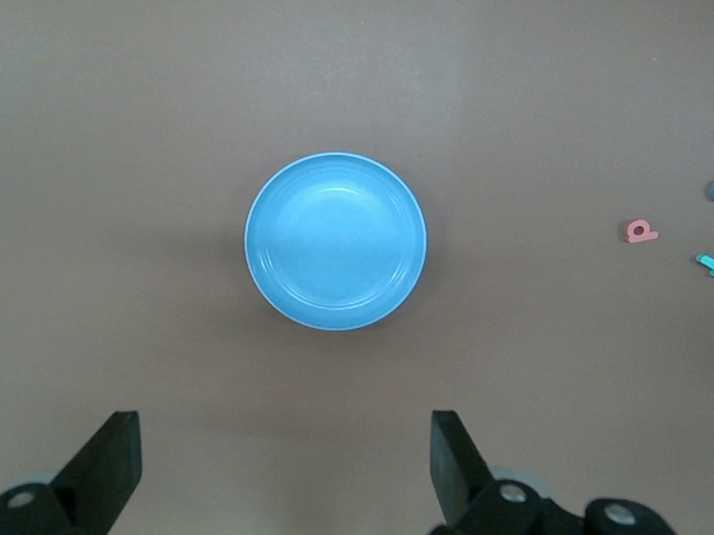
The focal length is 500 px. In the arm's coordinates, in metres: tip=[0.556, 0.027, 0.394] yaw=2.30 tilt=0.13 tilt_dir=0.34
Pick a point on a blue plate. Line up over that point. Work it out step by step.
Blue plate: at (335, 237)
Going straight down, the gripper lands at: (325, 218)
Error right in the picture: about 0.010 m
Error up in the picture: about -0.021 m
Picture right, in the arm's axes = (cos(yaw), sin(yaw)) = (cos(2.30), sin(2.30)) = (-0.666, 0.746)
Picture up, in the arm's axes = (-sin(yaw), cos(yaw)) = (-0.746, -0.666)
Move = error right * picture right + error up * picture up = 0.010 * (-0.666, 0.746) + (-0.021) * (-0.746, -0.666) = (0.009, 0.021) m
New position = tip + move = (0.556, 0.027) + (0.009, 0.021) = (0.565, 0.048) m
Length of the move = sqrt(0.009^2 + 0.021^2) = 0.023 m
Lined up before moving (within 0.02 m)? 0.023 >= 0.02, so no
